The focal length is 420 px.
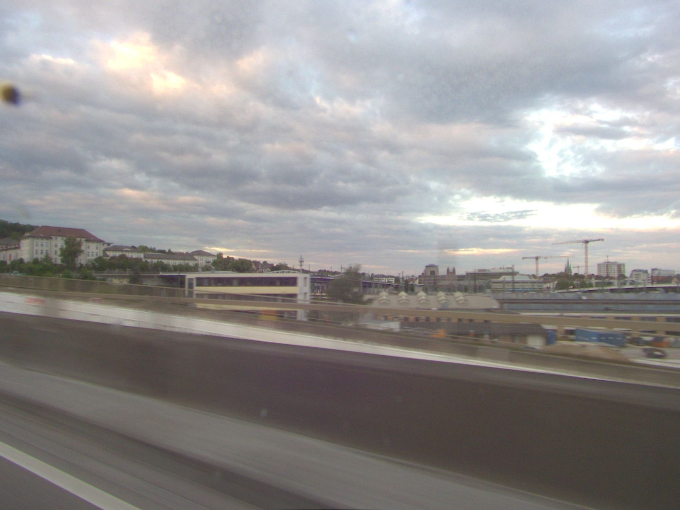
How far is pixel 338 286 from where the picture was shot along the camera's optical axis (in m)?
64.6

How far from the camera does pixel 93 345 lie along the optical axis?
189 inches

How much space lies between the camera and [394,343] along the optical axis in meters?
15.3

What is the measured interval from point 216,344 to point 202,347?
63 centimetres

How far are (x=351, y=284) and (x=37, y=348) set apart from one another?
194 ft

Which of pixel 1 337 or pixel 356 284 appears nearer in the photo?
pixel 1 337

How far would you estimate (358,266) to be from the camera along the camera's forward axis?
67.0m

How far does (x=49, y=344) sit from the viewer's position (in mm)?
5254

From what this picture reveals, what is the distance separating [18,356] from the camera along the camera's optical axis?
5573 millimetres

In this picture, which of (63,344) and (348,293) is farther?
(348,293)

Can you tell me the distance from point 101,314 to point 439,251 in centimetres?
1330

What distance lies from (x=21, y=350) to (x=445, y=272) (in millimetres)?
12212

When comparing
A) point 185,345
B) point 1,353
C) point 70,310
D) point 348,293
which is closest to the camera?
point 1,353

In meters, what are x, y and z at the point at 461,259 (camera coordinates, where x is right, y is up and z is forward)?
(4.26, -0.17, 14.70)

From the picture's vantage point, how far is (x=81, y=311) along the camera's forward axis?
1689 centimetres

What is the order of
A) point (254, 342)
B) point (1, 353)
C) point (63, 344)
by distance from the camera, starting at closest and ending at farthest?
point (63, 344)
point (1, 353)
point (254, 342)

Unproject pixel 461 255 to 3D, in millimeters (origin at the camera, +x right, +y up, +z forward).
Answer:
(4212, -24, 14520)

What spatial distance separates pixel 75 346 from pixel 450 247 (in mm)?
12287

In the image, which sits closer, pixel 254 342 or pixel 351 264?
pixel 254 342

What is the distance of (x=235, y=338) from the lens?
13.0m

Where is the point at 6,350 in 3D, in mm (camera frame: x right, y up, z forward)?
(-4788, -1318, 5818)

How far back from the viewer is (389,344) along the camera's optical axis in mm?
15410

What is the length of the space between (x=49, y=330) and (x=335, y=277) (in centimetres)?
6401
